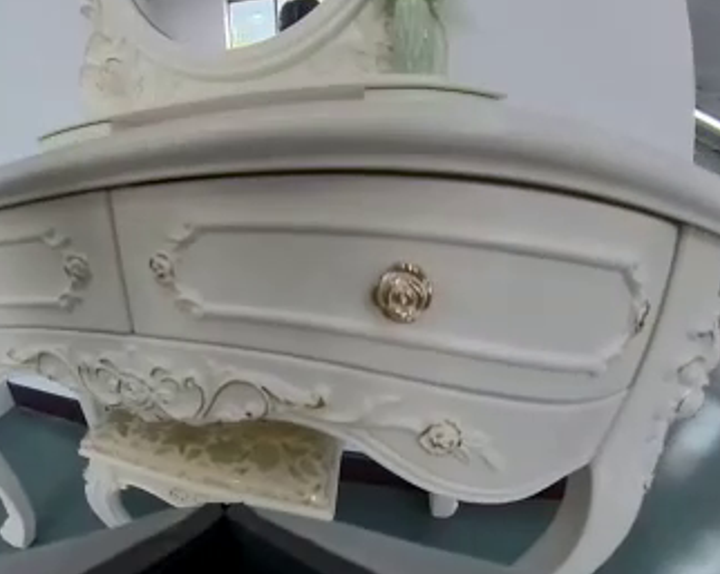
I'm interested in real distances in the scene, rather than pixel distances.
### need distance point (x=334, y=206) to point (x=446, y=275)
73 millimetres

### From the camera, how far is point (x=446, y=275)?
200 millimetres

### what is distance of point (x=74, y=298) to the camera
214 millimetres

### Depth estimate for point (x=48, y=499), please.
498 millimetres

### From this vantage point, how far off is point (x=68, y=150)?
167 millimetres

